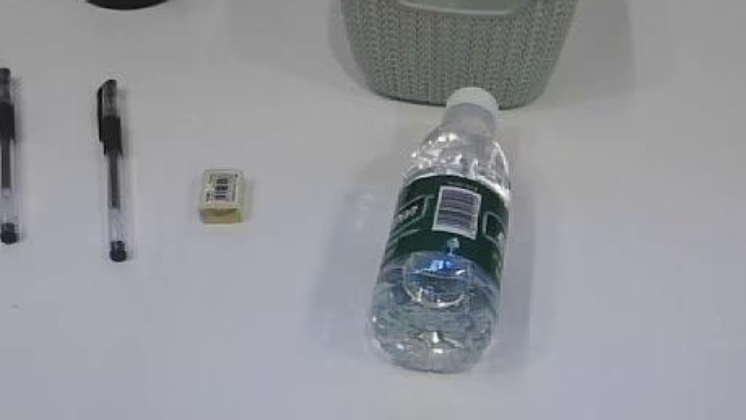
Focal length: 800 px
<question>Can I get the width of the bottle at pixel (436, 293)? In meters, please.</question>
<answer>Just about 0.06 m.</answer>
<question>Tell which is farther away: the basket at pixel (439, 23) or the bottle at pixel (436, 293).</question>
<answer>The basket is deeper.</answer>
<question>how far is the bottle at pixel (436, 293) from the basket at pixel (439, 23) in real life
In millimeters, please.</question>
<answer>About 188 mm.</answer>
